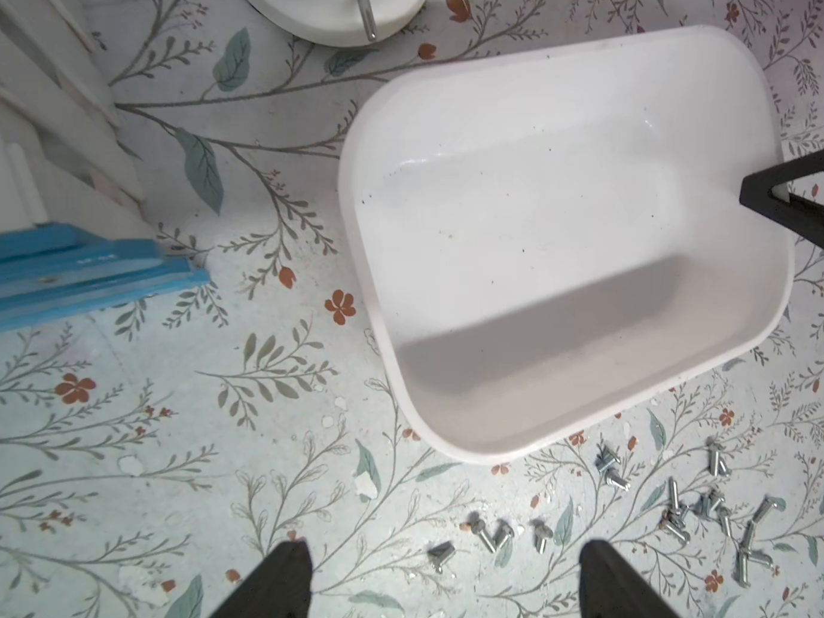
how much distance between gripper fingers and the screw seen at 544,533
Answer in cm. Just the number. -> 19.7
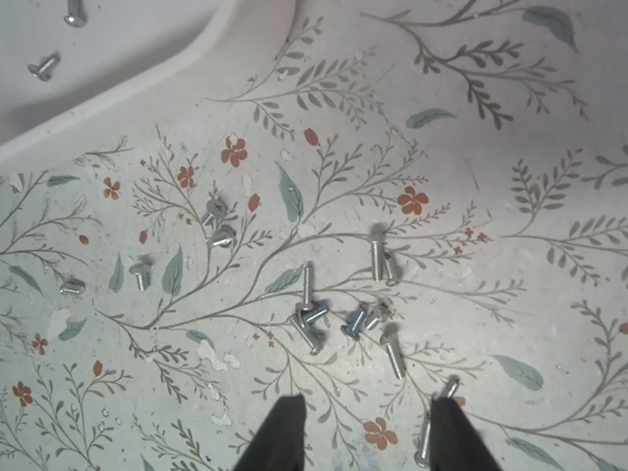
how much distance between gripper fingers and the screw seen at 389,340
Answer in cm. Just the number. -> 10.0
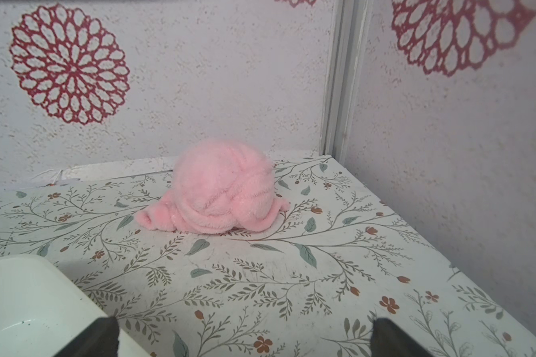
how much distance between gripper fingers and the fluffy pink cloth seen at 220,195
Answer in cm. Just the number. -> 20.9
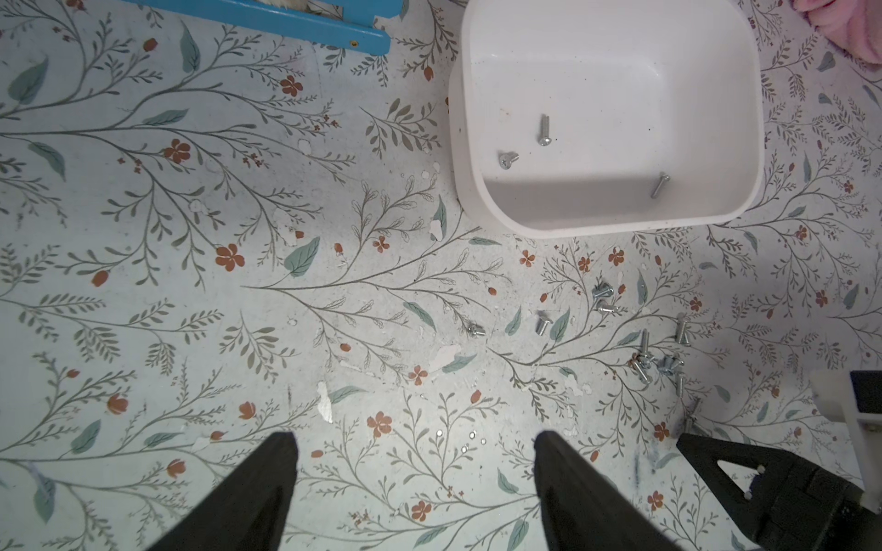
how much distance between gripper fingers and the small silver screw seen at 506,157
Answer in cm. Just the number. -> 22.4
